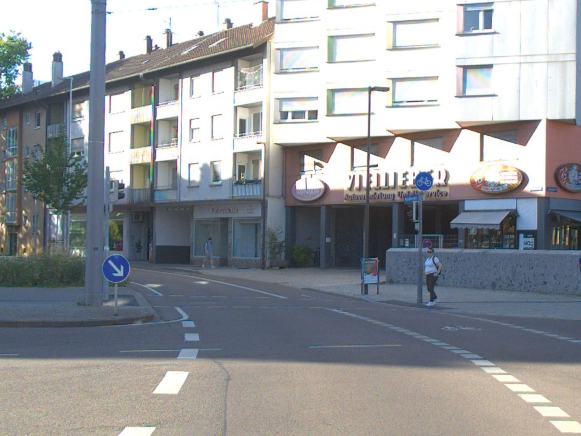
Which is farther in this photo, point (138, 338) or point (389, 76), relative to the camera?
point (389, 76)

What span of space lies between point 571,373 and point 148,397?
18.3 ft

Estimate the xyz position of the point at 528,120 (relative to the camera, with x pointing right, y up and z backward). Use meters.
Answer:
(10.84, 4.26, -38.64)

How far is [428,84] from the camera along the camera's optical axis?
42494mm

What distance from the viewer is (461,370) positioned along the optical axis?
11.3m

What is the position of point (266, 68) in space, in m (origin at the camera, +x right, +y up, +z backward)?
(-1.45, 8.53, -51.71)

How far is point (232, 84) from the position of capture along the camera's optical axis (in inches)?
2135

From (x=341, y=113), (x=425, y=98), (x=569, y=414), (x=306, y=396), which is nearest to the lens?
(x=569, y=414)

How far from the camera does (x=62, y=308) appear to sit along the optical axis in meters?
24.5

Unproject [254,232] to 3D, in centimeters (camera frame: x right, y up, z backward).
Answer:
(-225, -89, -5331)

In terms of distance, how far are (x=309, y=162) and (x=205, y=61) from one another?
1113cm

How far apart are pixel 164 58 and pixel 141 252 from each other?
621 inches

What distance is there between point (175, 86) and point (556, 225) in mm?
30464

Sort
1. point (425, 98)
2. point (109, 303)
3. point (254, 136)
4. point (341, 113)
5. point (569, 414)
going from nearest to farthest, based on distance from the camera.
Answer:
1. point (569, 414)
2. point (109, 303)
3. point (425, 98)
4. point (341, 113)
5. point (254, 136)

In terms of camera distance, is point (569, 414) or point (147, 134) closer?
point (569, 414)

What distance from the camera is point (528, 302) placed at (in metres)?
28.6

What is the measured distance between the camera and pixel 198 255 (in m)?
57.0

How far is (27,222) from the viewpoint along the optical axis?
250 feet

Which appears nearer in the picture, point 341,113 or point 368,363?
point 368,363

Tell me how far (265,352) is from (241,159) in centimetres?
4063

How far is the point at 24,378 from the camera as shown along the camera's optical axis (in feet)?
32.6

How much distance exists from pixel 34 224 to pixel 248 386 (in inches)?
2717

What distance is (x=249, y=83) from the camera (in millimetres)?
54713
